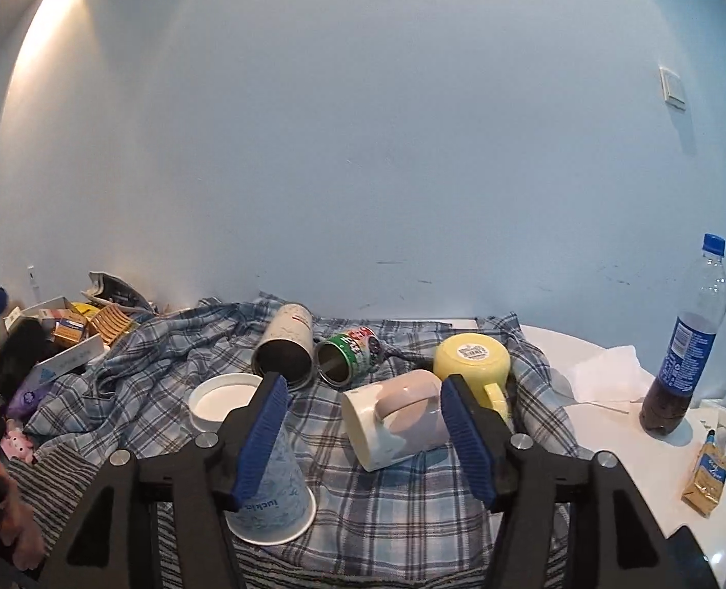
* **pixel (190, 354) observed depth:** 19.1 inches.
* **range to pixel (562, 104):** 16.4 inches.
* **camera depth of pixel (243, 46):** 17.6 inches.
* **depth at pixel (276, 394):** 3.9 inches.
